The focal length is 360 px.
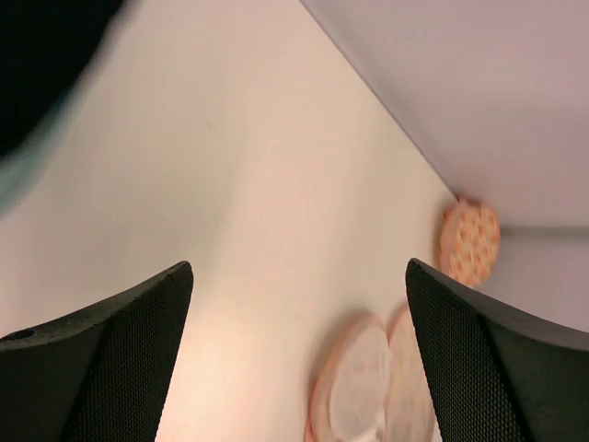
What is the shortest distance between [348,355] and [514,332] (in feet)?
1.405

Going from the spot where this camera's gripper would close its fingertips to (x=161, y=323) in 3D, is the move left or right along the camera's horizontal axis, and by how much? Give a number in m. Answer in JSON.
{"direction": "left", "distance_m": 0.043}

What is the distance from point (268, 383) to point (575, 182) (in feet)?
2.072

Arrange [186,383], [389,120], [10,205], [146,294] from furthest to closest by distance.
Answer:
[389,120]
[186,383]
[10,205]
[146,294]

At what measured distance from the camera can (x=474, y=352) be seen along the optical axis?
0.290 feet

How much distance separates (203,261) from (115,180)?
103 mm

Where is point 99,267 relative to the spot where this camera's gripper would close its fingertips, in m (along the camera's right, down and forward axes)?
(-0.147, 0.015, 0.118)

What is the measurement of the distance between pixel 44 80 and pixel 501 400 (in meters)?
0.303

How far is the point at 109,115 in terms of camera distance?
273 mm

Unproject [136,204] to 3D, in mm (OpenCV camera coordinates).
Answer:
(-130, -14, 287)

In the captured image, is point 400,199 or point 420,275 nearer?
point 420,275

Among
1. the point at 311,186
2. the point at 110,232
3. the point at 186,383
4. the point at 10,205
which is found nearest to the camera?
the point at 10,205

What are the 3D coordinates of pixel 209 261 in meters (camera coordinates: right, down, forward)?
(-0.084, 0.036, 0.336)

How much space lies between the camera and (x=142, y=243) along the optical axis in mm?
290

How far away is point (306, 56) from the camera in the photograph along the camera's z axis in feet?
1.430

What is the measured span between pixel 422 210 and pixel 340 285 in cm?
27.7

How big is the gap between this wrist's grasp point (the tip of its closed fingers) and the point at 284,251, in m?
0.260

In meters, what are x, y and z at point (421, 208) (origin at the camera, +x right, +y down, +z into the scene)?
(0.226, -0.026, 0.666)

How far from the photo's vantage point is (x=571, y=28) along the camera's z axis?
37.7cm

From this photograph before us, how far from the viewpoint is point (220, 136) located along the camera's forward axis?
345mm

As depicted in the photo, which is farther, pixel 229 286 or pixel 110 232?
pixel 229 286

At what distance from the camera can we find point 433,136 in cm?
62.3

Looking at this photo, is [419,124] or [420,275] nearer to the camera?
[420,275]

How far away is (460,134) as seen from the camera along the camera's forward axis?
598mm

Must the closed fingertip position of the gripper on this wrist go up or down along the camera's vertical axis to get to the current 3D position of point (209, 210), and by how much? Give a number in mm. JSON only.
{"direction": "up", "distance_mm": 30}

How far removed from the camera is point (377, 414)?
0.533 meters

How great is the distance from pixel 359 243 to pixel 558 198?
0.471 metres
